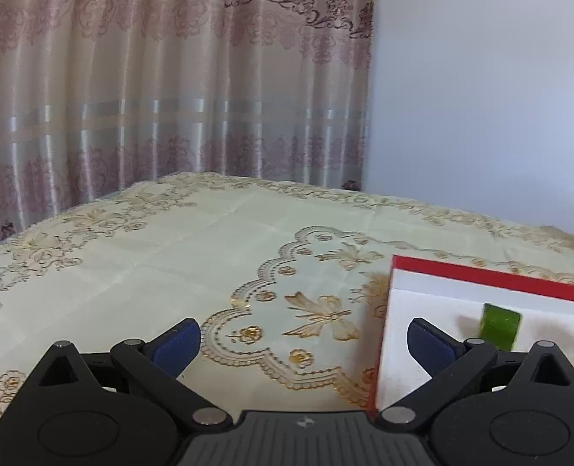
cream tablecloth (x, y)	(144, 258)
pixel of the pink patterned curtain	(135, 87)
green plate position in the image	no green plate visible
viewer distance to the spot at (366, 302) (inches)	11
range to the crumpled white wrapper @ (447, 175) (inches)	no crumpled white wrapper in view
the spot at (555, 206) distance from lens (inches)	34
